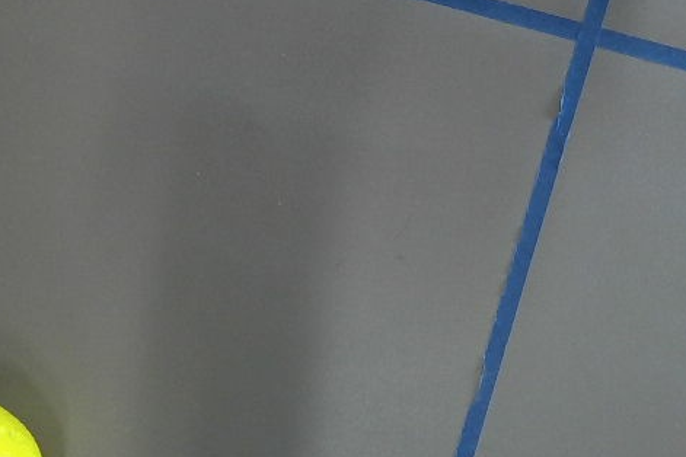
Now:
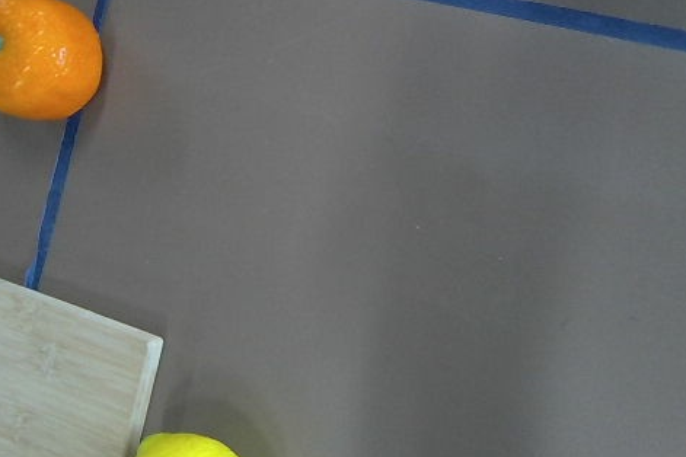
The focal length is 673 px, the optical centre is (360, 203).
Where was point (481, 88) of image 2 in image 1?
[261, 34]
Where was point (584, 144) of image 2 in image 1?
[358, 93]
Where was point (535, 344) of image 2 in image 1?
[313, 284]
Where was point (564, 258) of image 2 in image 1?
[340, 202]
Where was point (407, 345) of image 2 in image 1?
[189, 291]
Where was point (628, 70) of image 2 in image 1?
[398, 23]
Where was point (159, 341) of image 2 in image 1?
out of view
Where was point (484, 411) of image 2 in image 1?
[265, 351]
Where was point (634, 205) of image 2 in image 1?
[402, 152]
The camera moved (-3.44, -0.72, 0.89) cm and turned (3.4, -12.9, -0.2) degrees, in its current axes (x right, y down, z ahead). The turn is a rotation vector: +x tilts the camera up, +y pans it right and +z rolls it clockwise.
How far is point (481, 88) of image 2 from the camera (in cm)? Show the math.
Same point in image 1: (261, 34)
Lens distortion: small
Without the rotation = (261, 34) rotated by (-3.4, 12.9, 0.2) degrees = (414, 77)
Parallax in x = 414 - 481 = -67 px
Pixels from centre = 414 - 360 = 54 px
Depth = (focal length · move right - pixels from centre · move ahead) / parallax = (673 · (-3.44) - 54 · 0.89) / (-67) = (-2315.12 - 48.06) / (-67) = -2363.18 / (-67) = 35.3 cm
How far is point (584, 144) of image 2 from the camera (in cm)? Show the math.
Same point in image 1: (358, 93)
Lens distortion: small
Without the rotation = (358, 93) rotated by (-3.4, 12.9, 0.2) degrees = (512, 132)
Parallax in x = 512 - 584 = -72 px
Pixels from centre = 512 - 360 = 152 px
Depth = (focal length · move right - pixels from centre · move ahead) / parallax = (673 · (-3.44) - 152 · 0.89) / (-72) = (-2315.12 - 135.28) / (-72) = -2450.4 / (-72) = 34.0 cm
